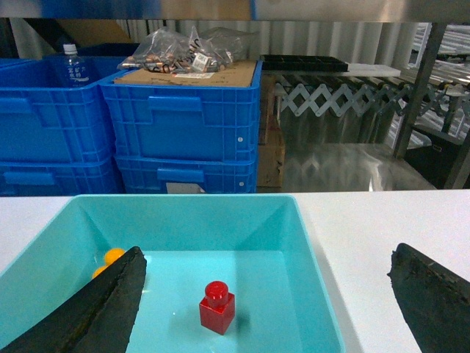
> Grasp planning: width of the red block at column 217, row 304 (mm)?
roughly 41 mm
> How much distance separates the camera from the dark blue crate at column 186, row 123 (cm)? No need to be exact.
roughly 61 cm
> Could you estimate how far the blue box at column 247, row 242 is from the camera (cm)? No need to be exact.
roughly 45 cm
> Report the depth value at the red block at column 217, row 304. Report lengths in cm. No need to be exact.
roughly 33 cm
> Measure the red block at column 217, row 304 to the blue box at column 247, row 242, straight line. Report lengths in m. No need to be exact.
roughly 0.14 m
